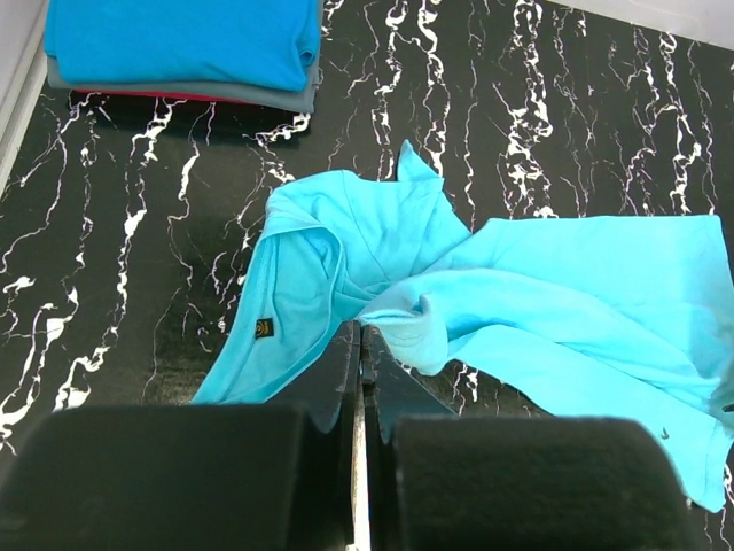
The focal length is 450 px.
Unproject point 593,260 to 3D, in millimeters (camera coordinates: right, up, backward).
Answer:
(247, 22, -489)

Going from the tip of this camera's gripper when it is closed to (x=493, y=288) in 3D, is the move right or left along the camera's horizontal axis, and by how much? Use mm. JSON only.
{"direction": "right", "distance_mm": 115}

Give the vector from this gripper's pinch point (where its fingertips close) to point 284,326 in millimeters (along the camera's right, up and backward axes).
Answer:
(-73, -23, -254)

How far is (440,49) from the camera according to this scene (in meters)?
0.53

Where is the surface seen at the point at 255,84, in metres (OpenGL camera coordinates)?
(-0.105, 0.181, -0.412)

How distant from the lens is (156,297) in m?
0.39

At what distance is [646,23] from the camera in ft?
2.01

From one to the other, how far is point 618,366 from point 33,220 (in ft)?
1.86

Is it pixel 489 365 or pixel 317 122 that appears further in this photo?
pixel 317 122

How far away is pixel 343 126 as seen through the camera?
0.47 meters

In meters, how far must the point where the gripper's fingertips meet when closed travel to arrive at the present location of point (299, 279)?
0.27

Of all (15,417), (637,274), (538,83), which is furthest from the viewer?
(538,83)

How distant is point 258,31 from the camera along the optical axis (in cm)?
41.5

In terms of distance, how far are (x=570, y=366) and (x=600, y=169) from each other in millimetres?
247

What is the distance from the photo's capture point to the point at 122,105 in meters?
0.43

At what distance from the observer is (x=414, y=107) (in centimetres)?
50.0

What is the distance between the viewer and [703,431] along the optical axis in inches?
17.98

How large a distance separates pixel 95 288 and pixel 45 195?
0.10 meters

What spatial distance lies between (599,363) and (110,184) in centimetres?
50.0

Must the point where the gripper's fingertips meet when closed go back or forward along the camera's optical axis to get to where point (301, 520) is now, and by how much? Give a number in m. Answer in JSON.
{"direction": "back", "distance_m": 0.109}

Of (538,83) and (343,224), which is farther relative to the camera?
(538,83)

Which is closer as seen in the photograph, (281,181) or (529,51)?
(281,181)

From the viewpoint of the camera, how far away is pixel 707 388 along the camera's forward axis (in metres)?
0.46

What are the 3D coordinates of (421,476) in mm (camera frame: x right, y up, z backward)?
(4, -14, -33)

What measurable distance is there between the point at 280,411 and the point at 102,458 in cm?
1.3

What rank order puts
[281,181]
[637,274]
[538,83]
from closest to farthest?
[281,181] → [637,274] → [538,83]

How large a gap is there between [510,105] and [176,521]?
57.7cm
